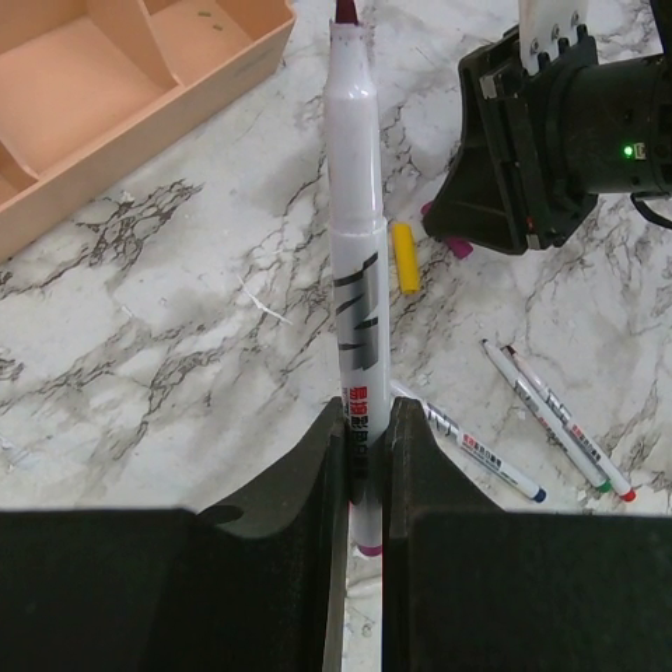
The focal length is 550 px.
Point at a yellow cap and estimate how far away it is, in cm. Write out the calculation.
Location: (402, 237)
Opposite edges: (400, 223), (411, 292)
Size in the image = sqrt((411 - 400)^2 + (292 - 223)^2) = 70 px
Actual size ≈ 4.3 cm
Distance = focal length * actual size / size in the image = 550 * 4.3 / 70 = 33.8 cm
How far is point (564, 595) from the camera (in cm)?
3.2
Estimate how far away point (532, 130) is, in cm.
23.7
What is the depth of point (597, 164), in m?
0.24
